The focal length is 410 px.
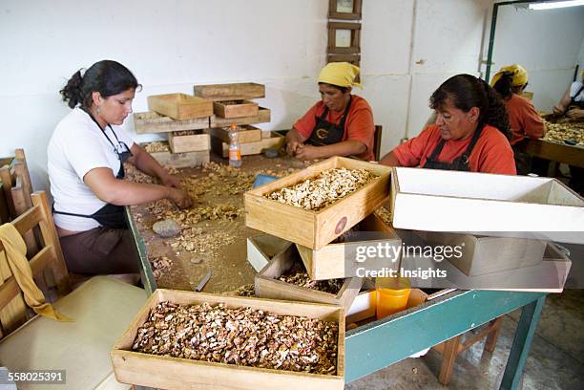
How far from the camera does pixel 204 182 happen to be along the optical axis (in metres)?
2.78

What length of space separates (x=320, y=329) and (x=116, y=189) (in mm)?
1494

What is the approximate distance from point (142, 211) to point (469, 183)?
1705mm

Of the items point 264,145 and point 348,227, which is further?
point 264,145

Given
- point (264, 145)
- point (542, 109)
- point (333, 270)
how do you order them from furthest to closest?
point (542, 109), point (264, 145), point (333, 270)

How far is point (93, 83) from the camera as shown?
227 cm

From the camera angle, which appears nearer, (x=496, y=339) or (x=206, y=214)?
(x=206, y=214)

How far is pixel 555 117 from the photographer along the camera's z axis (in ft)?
16.4

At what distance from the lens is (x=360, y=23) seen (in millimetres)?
4262

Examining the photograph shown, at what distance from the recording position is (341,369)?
3.31 feet

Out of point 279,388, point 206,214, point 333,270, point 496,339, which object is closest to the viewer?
point 279,388

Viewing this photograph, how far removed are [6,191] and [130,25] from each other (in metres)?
1.62

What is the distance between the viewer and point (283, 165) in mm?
3146

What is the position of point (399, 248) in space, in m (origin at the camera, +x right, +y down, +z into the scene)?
(0.36, 0.18, 1.37)

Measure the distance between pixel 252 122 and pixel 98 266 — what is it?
5.19ft

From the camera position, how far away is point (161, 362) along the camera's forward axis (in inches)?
40.5

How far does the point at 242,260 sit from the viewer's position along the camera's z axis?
5.75ft

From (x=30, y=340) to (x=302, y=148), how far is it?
2171 millimetres

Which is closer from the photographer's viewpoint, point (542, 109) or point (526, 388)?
point (526, 388)

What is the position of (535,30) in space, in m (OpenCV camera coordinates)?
(3.39, -2.29, 5.67)

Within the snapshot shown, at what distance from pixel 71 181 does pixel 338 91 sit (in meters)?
2.01

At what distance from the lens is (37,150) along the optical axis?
3.15 meters

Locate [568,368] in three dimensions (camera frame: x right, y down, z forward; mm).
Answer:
(1769, 1109, 2609)
